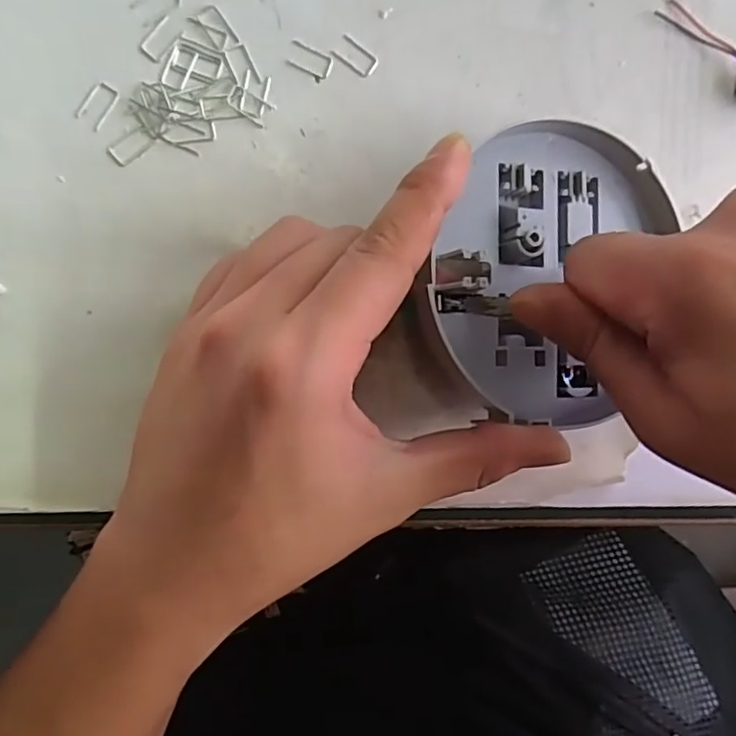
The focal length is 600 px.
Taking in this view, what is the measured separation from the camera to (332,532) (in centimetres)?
17.7

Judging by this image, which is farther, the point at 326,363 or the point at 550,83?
the point at 550,83

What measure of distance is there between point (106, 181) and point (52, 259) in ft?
0.110

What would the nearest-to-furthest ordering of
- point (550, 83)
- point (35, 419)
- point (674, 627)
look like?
point (35, 419) < point (550, 83) < point (674, 627)

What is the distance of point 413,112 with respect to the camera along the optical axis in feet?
0.749

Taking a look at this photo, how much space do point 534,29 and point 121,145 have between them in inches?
6.38

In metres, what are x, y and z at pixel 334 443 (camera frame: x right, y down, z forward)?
(-0.009, 0.021, 0.166)

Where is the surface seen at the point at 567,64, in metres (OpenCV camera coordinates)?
(0.078, -0.119, 0.236)

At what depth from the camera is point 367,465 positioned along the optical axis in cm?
17.6

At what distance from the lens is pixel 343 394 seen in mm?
164

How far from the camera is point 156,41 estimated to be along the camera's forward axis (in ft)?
0.702

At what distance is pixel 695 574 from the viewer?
0.364 m

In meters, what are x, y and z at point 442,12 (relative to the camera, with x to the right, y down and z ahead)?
(0.028, -0.135, 0.229)

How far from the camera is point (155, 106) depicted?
0.214m

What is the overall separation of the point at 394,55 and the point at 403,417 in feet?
0.448

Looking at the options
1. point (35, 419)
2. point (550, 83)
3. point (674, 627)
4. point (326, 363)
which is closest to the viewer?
point (326, 363)

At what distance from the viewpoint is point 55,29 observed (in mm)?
210

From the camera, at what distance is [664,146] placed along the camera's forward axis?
24.1 centimetres

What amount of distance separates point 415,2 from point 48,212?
0.509 feet

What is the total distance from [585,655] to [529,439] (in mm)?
208

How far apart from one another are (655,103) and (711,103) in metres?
0.023

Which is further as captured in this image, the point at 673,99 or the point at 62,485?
the point at 673,99
